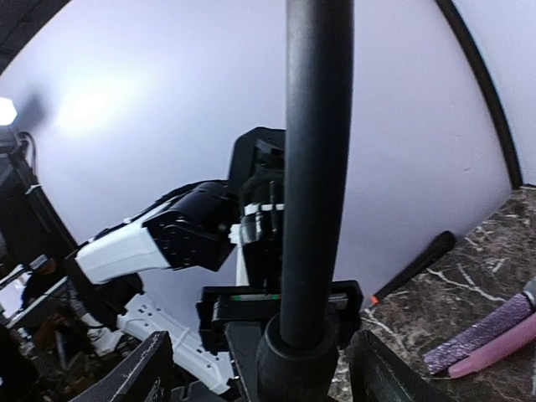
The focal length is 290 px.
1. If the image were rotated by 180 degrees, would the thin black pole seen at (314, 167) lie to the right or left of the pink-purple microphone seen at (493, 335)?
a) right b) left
a
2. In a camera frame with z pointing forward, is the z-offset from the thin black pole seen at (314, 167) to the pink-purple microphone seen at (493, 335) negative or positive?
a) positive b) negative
a
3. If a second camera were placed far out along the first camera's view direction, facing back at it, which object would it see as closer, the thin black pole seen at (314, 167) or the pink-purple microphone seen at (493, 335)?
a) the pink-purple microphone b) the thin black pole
a
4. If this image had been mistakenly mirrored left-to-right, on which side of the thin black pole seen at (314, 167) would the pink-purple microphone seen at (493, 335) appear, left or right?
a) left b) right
a
